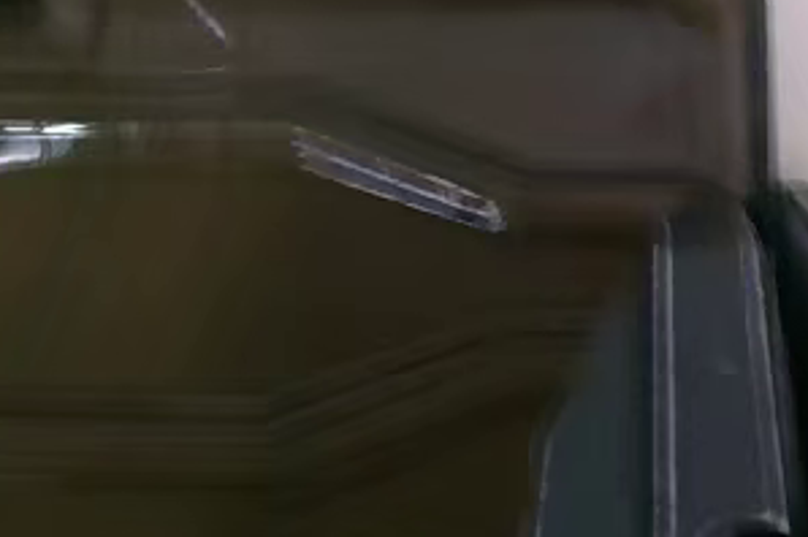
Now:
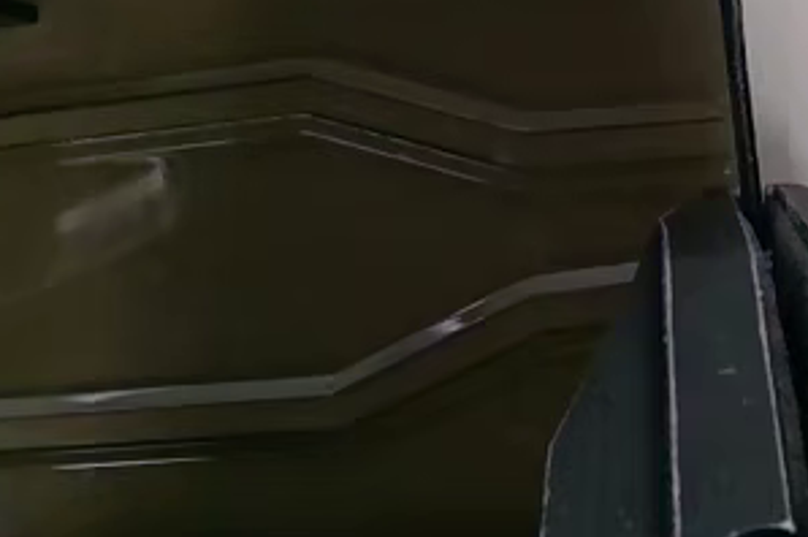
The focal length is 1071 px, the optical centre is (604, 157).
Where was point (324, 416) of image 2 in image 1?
moved
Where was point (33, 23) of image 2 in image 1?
moved
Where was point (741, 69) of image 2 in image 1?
moved
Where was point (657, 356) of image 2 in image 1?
on the gripper
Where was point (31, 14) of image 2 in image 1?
moved
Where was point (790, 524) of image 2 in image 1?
on the gripper
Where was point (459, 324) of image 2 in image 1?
moved
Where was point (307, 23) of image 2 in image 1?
moved
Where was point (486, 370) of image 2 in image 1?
moved
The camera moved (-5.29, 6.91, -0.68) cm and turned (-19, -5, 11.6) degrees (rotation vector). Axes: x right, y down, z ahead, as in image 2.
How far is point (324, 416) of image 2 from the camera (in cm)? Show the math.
In image 1: it moved, so can't triangulate
Depth ≈ 10.9 cm
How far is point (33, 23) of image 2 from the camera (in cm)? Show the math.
In image 1: it moved, so can't triangulate
Depth ≈ 11.2 cm
